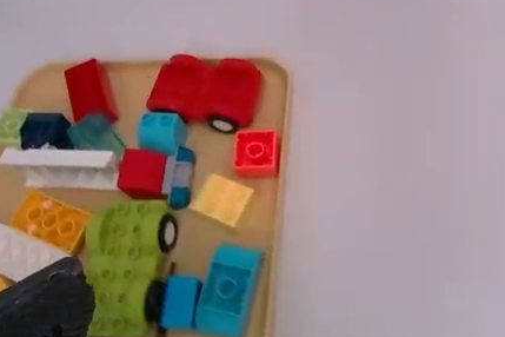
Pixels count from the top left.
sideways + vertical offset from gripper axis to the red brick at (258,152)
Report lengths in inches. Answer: To center the red brick at (258,152) on the tool axis, the gripper moves 1.6 inches left and 4.4 inches down.
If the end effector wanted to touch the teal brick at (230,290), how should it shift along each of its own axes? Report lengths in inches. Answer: Using the gripper's own axes, the move from the fingertips to the teal brick at (230,290) is 2.1 inches left, 6.6 inches down and 6.2 inches forward.
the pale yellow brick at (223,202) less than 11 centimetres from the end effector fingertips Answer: no
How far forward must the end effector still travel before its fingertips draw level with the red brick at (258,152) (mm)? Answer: The red brick at (258,152) is 247 millimetres ahead.
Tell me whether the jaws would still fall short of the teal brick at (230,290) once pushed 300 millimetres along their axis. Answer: no
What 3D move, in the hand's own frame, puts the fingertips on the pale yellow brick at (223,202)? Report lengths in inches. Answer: Move 2.5 inches left, 5.3 inches down and 8.3 inches forward.
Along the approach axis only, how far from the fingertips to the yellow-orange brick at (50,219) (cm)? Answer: Still 21.7 centimetres.
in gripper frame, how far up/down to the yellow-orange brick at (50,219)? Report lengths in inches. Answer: Shift 6.1 inches down.
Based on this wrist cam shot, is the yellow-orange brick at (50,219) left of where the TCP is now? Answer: yes
